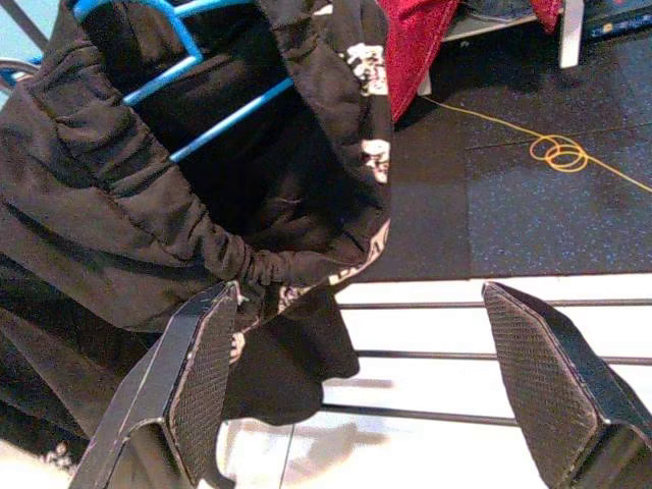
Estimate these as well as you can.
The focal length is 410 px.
I want to know how far the spot at pixel column 558, row 259 is from the camera.

34.3 in

Quick sanity check: the spot at pixel column 120, row 139 more than 15 in out from the camera? Write 1 for yes and 0 for no.

0

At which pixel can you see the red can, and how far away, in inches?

No red can visible

Does this frame include the black garment? Write 1 for yes and 0 for no.

1

